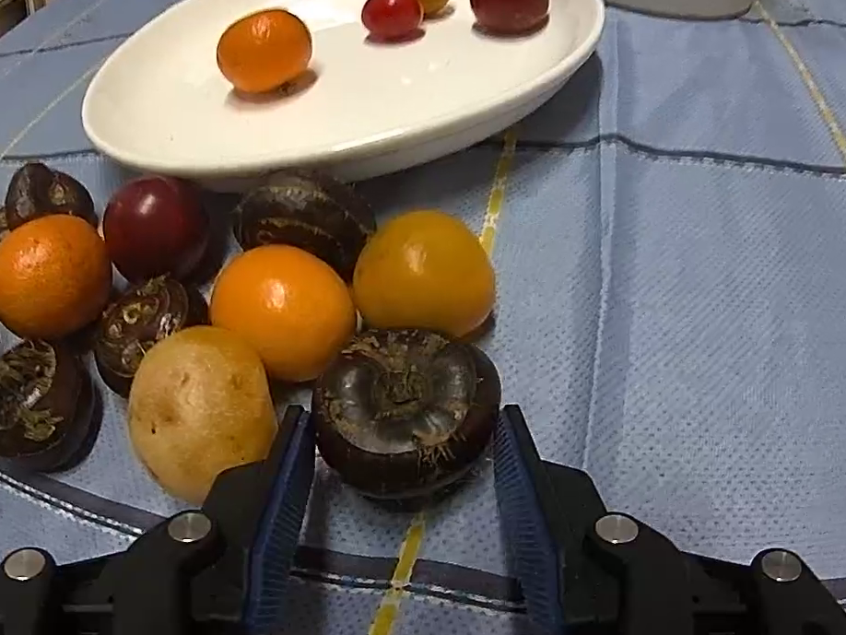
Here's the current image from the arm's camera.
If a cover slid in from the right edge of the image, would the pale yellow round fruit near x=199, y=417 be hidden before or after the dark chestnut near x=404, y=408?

after

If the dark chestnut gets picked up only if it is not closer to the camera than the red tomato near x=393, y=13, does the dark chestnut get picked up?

no

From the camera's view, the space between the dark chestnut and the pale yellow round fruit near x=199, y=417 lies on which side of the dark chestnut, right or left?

left

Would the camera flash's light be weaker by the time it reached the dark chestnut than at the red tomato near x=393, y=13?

no

